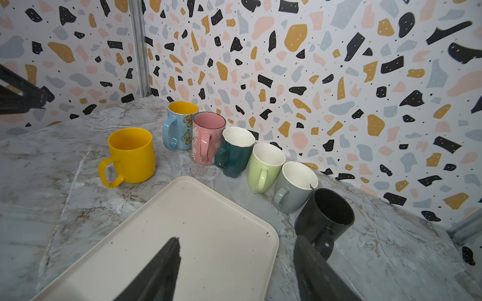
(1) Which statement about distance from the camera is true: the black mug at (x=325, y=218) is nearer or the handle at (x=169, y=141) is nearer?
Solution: the black mug is nearer
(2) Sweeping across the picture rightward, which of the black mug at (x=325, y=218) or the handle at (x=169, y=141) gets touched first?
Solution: the handle
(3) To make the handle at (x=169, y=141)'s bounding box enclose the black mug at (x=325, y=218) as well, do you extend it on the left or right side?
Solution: right
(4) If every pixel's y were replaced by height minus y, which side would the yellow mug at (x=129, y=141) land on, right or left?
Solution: left
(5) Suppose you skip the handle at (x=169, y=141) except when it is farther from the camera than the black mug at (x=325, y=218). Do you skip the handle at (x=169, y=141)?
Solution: no
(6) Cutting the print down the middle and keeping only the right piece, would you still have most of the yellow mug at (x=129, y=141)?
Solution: no
